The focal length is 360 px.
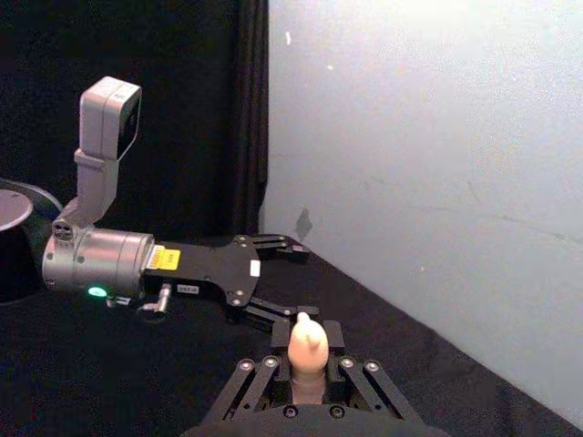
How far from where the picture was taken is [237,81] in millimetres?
891

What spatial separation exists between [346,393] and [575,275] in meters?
0.340

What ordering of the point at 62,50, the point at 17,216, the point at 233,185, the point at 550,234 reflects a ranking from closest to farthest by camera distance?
the point at 17,216 < the point at 550,234 < the point at 62,50 < the point at 233,185

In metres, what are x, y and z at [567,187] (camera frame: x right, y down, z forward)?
(0.273, -0.031, 0.347)

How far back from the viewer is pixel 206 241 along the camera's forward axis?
79.4 cm

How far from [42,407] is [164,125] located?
647mm

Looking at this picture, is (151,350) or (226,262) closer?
(226,262)

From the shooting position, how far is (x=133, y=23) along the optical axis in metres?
0.752

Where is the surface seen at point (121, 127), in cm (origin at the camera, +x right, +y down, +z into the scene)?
(-10.5, -5.7, 22.4)

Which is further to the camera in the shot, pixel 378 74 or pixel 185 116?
pixel 185 116

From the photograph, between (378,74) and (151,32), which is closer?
(378,74)

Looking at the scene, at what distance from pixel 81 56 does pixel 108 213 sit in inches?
13.03

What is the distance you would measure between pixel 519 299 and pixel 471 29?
0.319 meters

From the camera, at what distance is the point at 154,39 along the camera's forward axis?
2.559ft

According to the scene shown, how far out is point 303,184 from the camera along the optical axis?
0.791 meters

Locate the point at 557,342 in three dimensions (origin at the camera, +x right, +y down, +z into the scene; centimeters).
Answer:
(27.6, 12.8, 36.5)

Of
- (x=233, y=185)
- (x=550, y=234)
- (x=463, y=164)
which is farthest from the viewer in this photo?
(x=233, y=185)

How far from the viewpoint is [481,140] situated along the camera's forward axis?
16.61 inches

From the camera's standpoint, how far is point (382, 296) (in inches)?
23.37

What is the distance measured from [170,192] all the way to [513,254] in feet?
2.403

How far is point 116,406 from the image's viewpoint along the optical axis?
33.1 centimetres

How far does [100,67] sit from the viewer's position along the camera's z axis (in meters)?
0.740

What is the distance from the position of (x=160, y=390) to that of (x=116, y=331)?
0.417 feet
